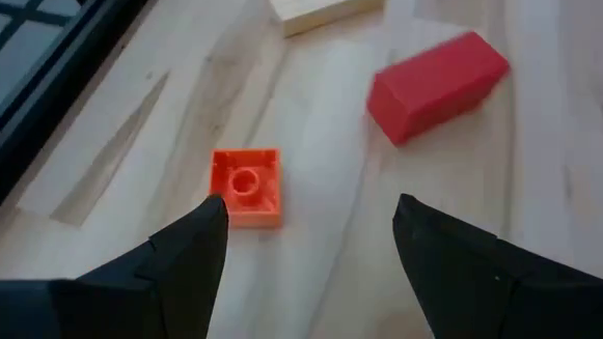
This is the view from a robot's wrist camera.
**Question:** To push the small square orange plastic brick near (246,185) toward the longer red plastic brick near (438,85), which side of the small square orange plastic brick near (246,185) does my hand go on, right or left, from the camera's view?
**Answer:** left

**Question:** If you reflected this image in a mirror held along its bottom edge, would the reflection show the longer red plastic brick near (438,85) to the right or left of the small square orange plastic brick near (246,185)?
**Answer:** right

